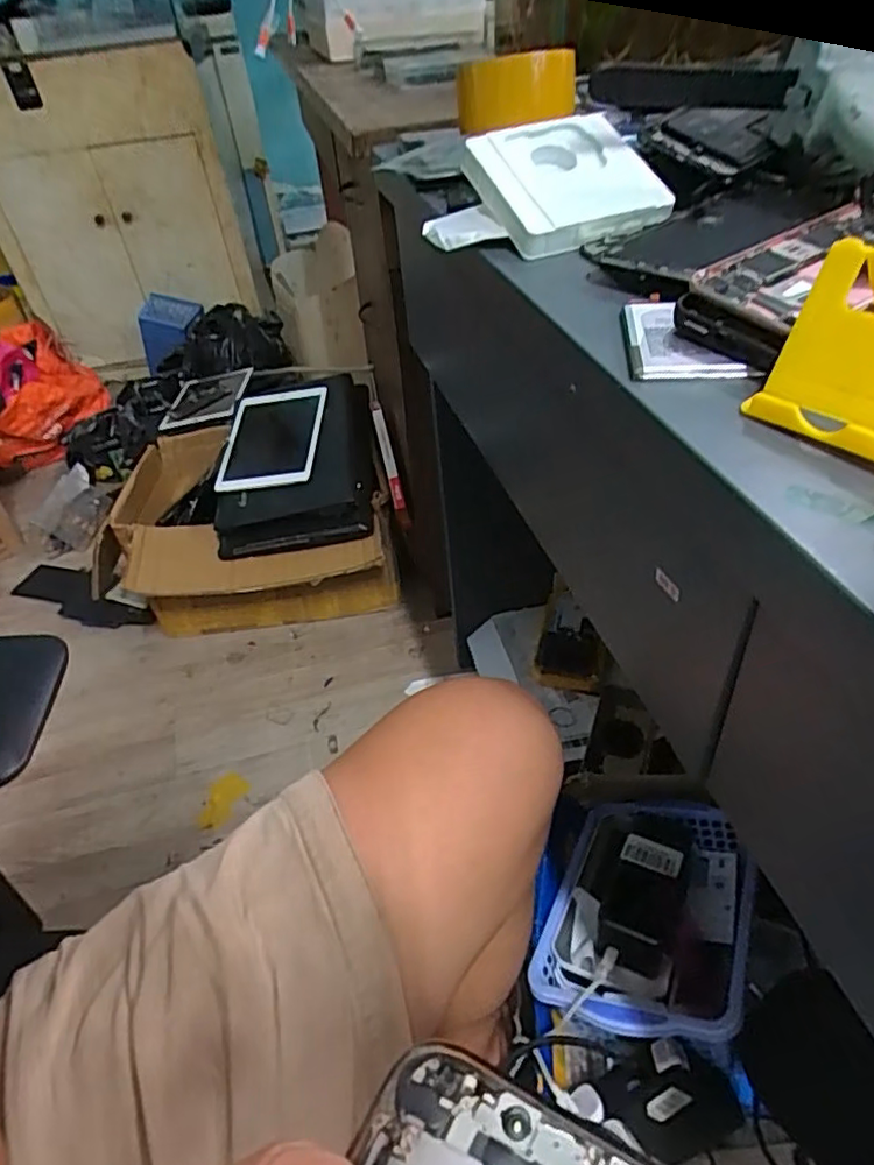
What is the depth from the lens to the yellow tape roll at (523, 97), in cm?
53.3
